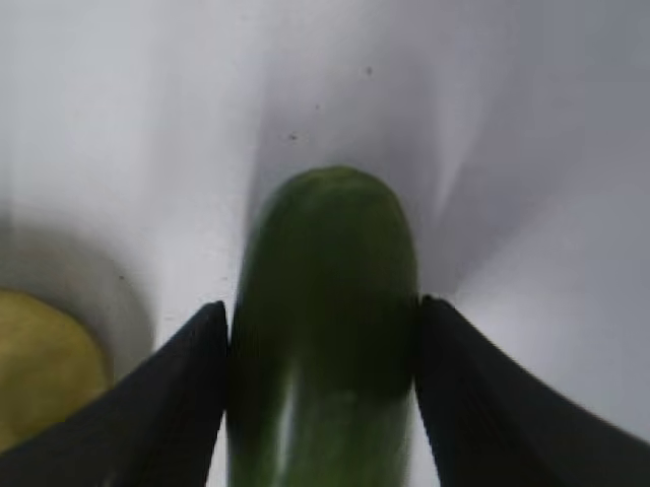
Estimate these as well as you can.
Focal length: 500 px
Is the pear @ (x=41, y=366) located on the left relative to the gripper in this image? Yes or no?
=> Yes.
Looking at this frame, how far are the fingertips from the cucumber @ (x=325, y=224)? Tell me briefly.
=> Looks like 2.9 centimetres.
